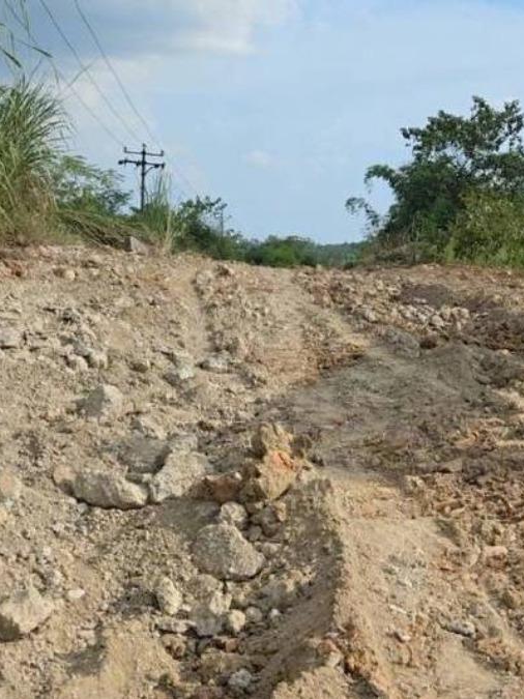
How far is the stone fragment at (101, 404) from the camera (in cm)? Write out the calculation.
Endpoints: (80, 402), (128, 402)
True size ~ 17.4 cm
Size in the image = 128 - 80 = 48 px
Focal length ~ 1210 px
Depth = focal length * true size / size in the image = 1210 * 17.4 / 48 = 438.6 cm
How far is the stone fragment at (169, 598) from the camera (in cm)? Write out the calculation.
Endpoints: (167, 577), (167, 614)
True size ~ 9.6 cm
Size in the image = 614 - 577 = 37 px
Depth = focal length * true size / size in the image = 1210 * 9.6 / 37 = 313.9 cm
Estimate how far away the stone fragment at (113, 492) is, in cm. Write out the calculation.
Endpoints: (70, 484), (148, 497)
True size ~ 23.2 cm
Size in the image = sqrt((148 - 70)**2 + (497 - 484)**2) = 79 px
Depth = focal length * true size / size in the image = 1210 * 23.2 / 79 = 355.3 cm
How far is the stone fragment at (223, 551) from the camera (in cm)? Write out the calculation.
Endpoints: (192, 555), (264, 555)
True size ~ 19.5 cm
Size in the image = 264 - 192 = 72 px
Depth = focal length * true size / size in the image = 1210 * 19.5 / 72 = 327.7 cm
